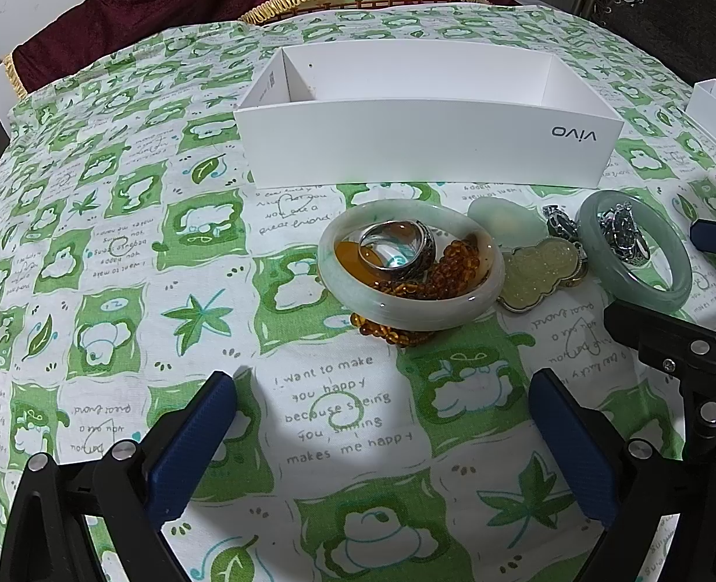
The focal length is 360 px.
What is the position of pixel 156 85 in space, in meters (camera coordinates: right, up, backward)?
(-0.219, 0.212, -0.289)

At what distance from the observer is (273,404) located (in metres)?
0.113

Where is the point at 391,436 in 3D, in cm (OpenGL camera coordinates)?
(1.0, -4.6, -10.5)

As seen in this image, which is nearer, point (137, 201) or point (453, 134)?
point (453, 134)

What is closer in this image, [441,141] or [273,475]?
[273,475]

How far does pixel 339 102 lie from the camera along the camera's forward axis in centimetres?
13.5

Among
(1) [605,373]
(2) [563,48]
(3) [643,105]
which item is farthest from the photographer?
(2) [563,48]

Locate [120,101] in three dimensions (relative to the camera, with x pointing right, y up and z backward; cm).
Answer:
(-26.1, 19.6, -28.1)

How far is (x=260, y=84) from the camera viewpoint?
0.161 metres

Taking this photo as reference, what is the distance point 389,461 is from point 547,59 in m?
0.248

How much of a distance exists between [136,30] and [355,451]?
1.686ft

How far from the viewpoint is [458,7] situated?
0.376 meters

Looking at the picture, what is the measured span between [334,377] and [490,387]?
0.172 feet

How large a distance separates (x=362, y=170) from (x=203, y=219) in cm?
8.1

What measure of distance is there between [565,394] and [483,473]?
0.034 m

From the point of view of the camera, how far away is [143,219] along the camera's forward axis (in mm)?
165

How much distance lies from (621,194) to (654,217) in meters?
0.024

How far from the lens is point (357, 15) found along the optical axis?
1.130ft

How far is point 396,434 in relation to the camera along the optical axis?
105 mm

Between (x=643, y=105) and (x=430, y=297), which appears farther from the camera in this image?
(x=643, y=105)

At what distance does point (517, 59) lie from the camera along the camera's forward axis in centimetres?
18.2

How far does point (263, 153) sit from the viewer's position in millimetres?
156

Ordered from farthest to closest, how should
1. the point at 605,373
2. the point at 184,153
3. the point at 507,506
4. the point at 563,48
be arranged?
the point at 563,48 → the point at 184,153 → the point at 605,373 → the point at 507,506
